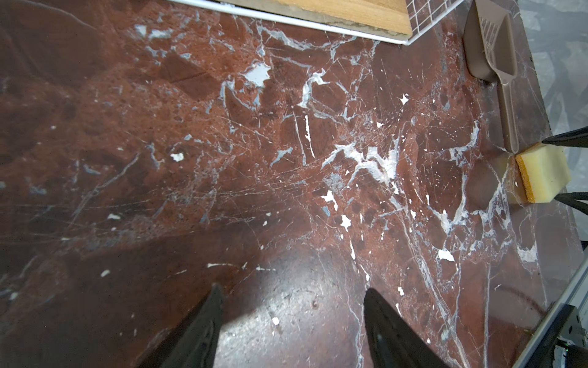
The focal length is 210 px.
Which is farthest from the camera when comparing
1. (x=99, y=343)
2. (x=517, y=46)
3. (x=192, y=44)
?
(x=517, y=46)

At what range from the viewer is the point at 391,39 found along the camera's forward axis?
0.21 metres

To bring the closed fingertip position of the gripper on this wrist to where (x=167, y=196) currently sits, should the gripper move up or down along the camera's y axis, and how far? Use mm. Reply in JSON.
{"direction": "up", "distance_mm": 44}

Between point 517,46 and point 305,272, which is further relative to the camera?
point 517,46

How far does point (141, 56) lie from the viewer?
0.12 m

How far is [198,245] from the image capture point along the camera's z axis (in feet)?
0.40

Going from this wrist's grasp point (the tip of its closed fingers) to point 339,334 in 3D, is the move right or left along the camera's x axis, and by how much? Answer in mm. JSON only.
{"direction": "right", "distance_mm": 36}

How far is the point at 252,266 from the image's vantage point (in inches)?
5.23

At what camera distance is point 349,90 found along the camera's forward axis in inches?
7.34

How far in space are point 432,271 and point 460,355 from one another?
8.6 cm

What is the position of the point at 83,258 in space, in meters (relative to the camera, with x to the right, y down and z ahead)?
(-0.102, 0.034, 0.100)

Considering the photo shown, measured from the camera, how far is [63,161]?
0.333ft

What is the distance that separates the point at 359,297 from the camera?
165mm

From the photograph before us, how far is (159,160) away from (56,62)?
64 mm

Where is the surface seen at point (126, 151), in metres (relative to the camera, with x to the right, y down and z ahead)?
(-0.091, -0.016, 0.112)

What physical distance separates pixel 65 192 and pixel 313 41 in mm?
189

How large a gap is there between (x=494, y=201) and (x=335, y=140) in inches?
10.05

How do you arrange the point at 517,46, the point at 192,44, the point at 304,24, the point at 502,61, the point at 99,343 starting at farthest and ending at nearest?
the point at 517,46 > the point at 502,61 > the point at 304,24 > the point at 192,44 > the point at 99,343

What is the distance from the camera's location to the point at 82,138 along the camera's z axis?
0.10m

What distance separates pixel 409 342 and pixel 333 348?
0.361ft

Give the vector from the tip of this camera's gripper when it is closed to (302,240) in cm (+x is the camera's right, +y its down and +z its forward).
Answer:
(0.7, -1.2, 5.6)

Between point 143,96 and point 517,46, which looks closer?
point 143,96

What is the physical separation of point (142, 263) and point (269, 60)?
0.486 ft

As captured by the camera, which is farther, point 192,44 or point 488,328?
point 488,328

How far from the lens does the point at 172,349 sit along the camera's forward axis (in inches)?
2.43

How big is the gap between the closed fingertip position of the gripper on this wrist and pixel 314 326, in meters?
0.07

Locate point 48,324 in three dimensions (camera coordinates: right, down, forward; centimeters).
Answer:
(-11.0, 6.0, 9.3)
